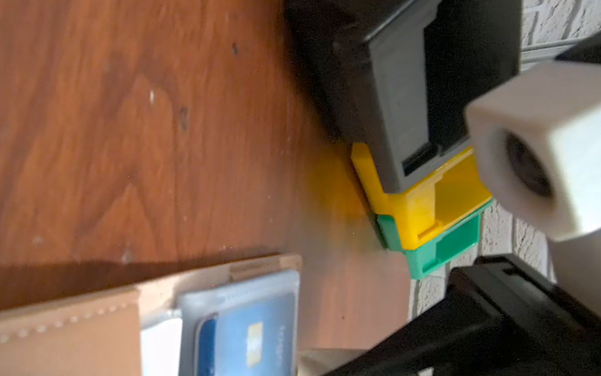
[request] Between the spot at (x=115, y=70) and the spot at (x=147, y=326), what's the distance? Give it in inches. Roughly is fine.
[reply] Estimated: 2 inches.
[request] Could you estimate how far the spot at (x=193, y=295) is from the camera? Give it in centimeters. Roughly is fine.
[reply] 10 centimeters or so.
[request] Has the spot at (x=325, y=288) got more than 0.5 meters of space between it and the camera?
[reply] no
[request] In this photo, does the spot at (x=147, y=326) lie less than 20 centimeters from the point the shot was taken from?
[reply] yes
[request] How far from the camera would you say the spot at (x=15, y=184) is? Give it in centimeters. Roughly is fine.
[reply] The depth is 5 centimeters.
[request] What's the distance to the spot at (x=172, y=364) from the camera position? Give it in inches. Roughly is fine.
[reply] Close to 3 inches.
